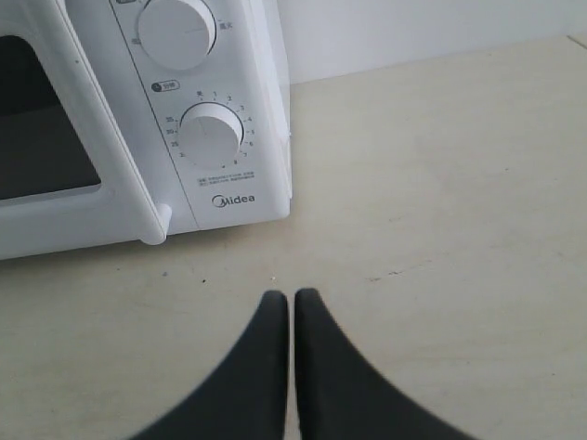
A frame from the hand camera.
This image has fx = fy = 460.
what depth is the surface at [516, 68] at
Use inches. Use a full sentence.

In camera coordinates, the surface at [516, 68] has a depth of 22.2 in.

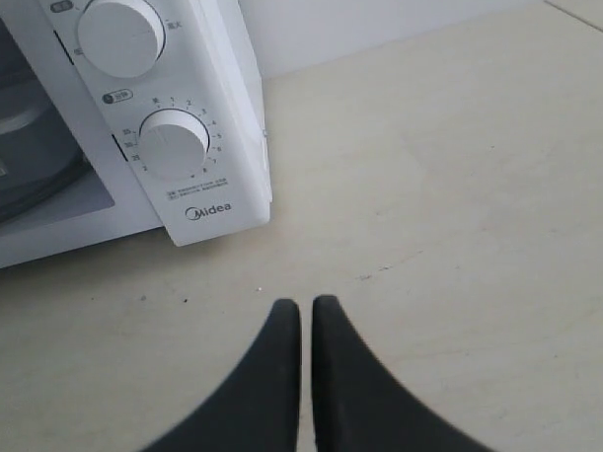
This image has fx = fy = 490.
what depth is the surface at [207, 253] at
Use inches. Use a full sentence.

In camera coordinates, the surface at [207, 253] has a depth of 16.0 in.

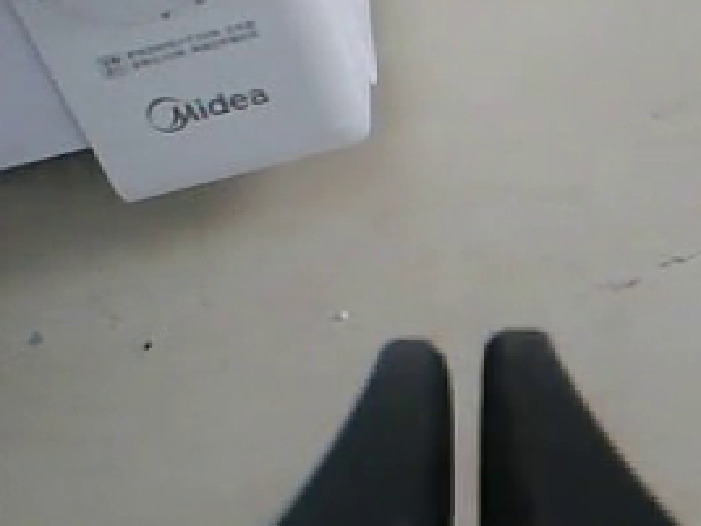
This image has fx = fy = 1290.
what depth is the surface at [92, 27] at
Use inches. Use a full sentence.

In camera coordinates, the surface at [92, 27] has a depth of 13.8 in.

